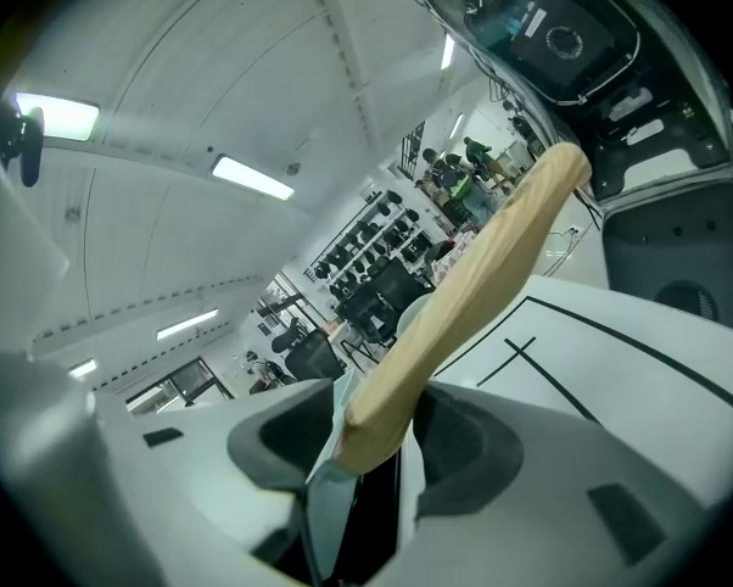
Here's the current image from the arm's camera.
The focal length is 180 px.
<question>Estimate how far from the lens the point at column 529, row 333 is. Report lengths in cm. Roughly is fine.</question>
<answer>Around 19 centimetres.</answer>
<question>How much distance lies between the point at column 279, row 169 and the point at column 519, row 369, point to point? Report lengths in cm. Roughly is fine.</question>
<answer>Around 279 centimetres.</answer>
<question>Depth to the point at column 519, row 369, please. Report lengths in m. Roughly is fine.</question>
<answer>Around 0.17 metres.</answer>
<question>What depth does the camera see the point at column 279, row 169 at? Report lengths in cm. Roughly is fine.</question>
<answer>Around 198 centimetres.</answer>
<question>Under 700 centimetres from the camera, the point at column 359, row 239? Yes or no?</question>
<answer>Yes.</answer>
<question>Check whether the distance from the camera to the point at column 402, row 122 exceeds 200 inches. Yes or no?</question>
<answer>No.</answer>
